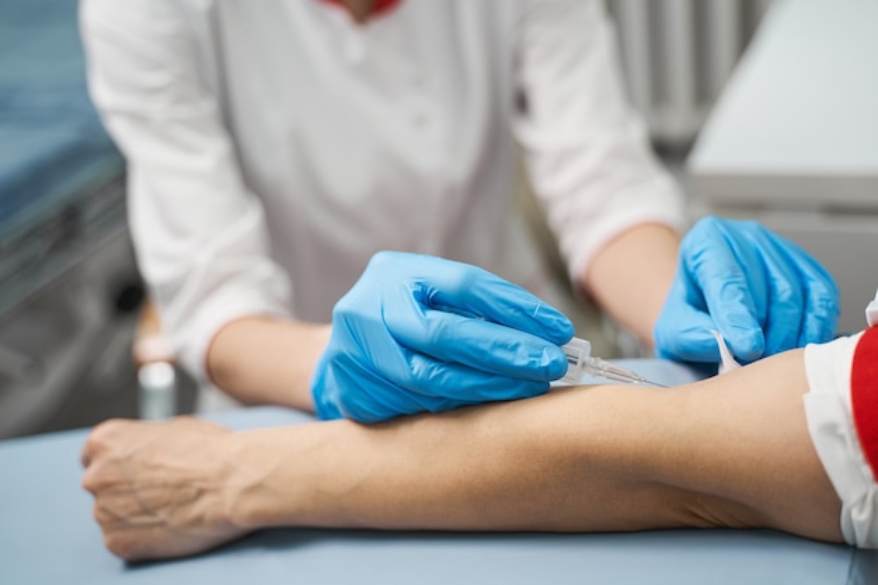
1. depth check: the surface at (190, 164) beyond the syringe? Yes or no?
Yes
2. Going by depth from the camera, is the blue nitrile glove seen at (435, 340) the nearer one relative to the surface at (427, 70)? Yes or no?
Yes
3. From the camera's point of view, which is nearer: the surface at (500, 458) or the surface at (599, 261)?
The surface at (500, 458)
